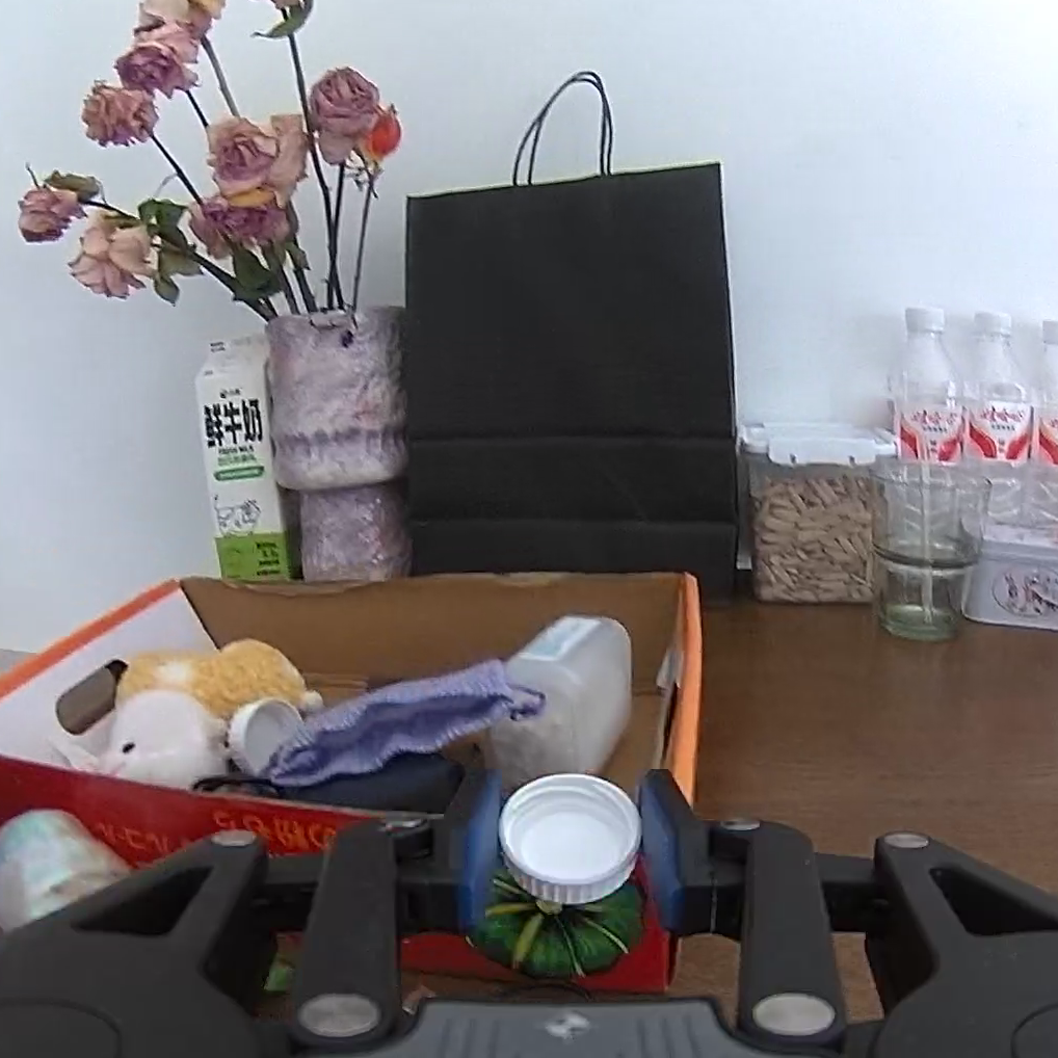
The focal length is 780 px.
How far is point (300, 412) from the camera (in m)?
0.594
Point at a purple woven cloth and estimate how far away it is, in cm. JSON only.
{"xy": [363, 734], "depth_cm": 25.4}
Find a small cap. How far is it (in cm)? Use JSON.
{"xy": [571, 832], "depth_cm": 12.0}
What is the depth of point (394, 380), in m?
0.611
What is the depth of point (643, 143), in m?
0.574
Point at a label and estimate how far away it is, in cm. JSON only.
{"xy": [998, 428], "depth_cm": 53.7}
